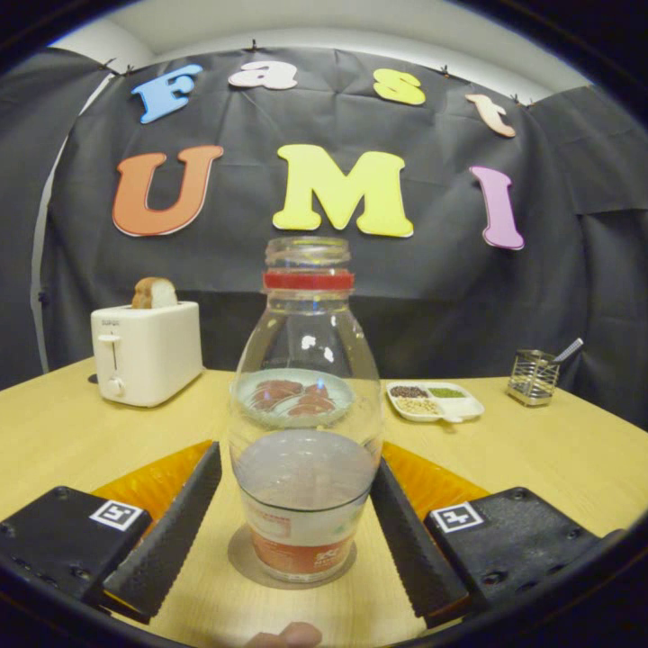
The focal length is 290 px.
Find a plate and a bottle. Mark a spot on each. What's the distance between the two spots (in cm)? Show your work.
Plate: at (274, 417), depth ≈ 9.5 cm
Bottle: at (306, 385), depth ≈ 9.4 cm
Difference in the image plane ≈ 1.6 cm
Depth difference = 9.5 - 9.4 = 0.1 cm
Distance = √(difference in the image plane² + depth difference²) = √(1.6² + 0.1²) = 1.6 cm
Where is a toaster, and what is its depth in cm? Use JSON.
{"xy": [146, 338], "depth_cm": 38.0}
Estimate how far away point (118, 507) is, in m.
0.068
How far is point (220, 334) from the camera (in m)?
0.669
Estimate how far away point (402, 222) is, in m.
0.642
